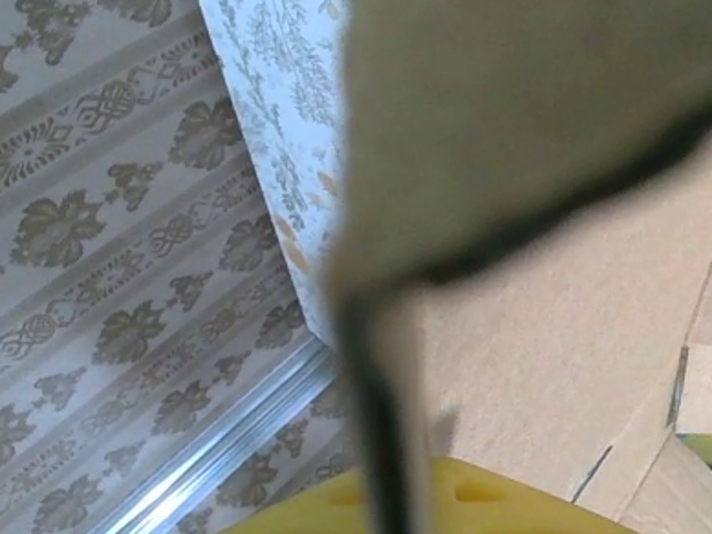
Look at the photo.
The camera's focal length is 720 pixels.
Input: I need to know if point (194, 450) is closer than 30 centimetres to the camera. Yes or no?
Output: No
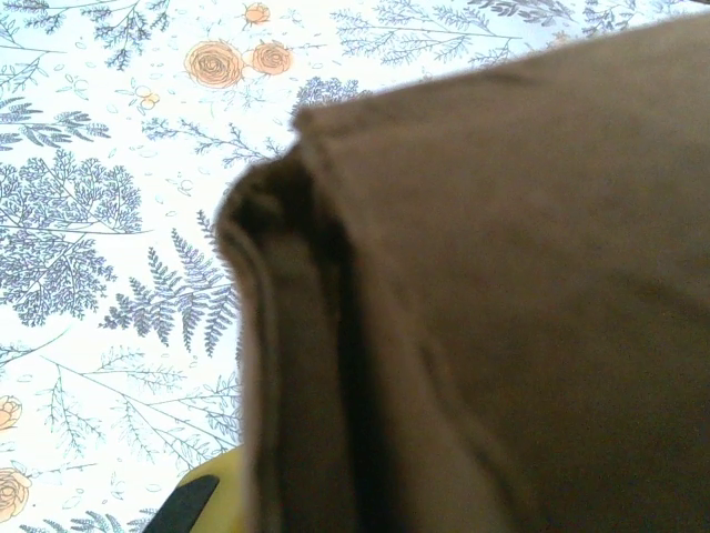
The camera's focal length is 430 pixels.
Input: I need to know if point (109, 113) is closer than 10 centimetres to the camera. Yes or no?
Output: No
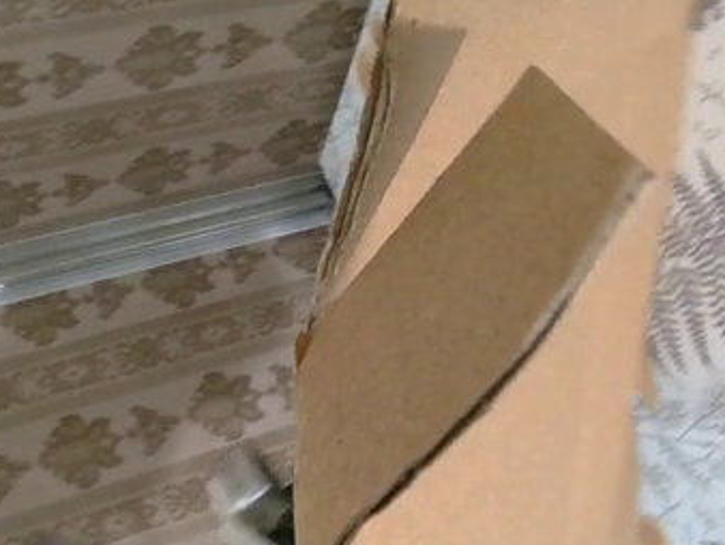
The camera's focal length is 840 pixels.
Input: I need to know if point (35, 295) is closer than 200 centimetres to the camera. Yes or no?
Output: Yes
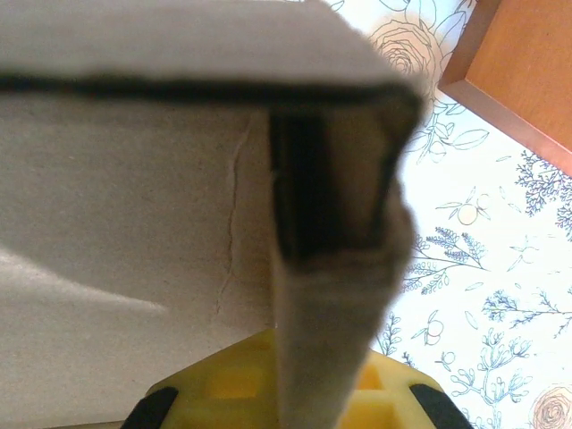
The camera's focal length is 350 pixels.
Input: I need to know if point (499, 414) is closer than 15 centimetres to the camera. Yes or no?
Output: No
